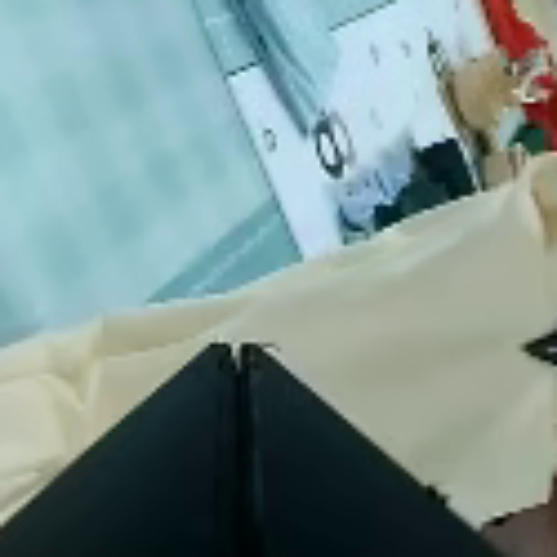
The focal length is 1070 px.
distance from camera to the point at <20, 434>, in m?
0.520 metres
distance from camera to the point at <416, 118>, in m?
1.300 metres
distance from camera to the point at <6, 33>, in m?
0.625 metres
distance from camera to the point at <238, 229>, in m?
0.818 metres
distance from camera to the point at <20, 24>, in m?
0.639 metres
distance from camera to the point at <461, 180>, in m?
1.228 metres
